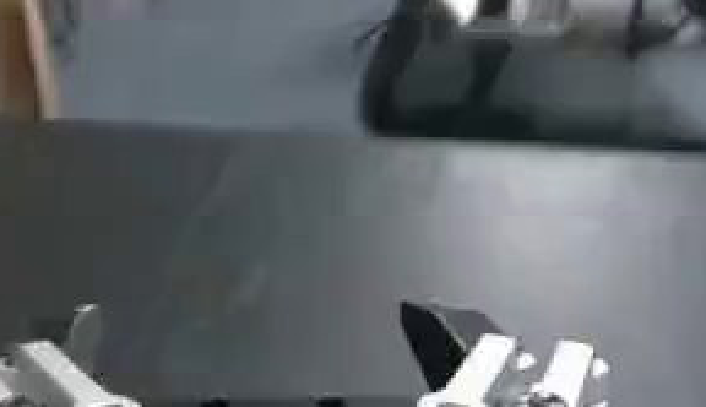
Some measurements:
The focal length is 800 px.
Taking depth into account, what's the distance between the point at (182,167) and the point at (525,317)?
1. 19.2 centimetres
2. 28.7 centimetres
2
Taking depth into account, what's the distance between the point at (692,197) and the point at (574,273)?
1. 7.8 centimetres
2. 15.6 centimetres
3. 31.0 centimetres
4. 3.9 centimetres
2
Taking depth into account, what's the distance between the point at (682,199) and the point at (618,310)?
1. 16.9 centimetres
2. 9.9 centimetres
1
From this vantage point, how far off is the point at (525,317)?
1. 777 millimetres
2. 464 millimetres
2
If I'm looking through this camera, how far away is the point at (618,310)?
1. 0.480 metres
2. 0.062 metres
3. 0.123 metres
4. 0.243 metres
1
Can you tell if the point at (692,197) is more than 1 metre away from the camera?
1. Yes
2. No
2
